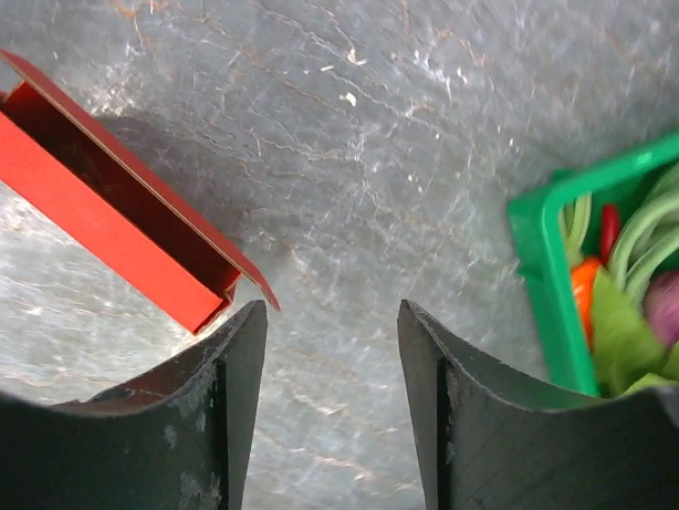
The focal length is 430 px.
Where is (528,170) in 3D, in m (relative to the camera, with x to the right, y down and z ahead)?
(0.134, -0.060, 0.308)

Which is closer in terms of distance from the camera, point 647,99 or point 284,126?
point 284,126

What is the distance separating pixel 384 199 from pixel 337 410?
15.7cm

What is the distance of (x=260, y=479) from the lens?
12.41 inches

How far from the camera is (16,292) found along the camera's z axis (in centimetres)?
25.5

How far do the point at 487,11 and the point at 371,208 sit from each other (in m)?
0.147

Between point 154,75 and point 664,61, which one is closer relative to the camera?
point 154,75

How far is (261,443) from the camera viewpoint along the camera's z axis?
0.309m

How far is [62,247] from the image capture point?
255mm

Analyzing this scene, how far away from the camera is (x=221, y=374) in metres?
0.088

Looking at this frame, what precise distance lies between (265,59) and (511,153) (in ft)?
0.578

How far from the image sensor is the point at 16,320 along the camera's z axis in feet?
0.847

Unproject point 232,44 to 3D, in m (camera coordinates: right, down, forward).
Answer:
(-0.062, -0.123, 0.252)

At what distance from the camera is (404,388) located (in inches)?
12.75

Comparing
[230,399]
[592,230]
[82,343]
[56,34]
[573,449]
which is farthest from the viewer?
[592,230]

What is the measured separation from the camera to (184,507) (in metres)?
0.071

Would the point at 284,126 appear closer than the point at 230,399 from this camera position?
No

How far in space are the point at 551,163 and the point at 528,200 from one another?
48 mm

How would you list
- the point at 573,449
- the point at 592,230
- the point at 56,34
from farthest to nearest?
the point at 592,230
the point at 56,34
the point at 573,449

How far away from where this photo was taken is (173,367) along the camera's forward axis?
3.52 inches

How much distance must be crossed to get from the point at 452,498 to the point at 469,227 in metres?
0.246

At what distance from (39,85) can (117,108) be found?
8.0 cm

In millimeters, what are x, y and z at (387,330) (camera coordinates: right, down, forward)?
(35, 54, 311)
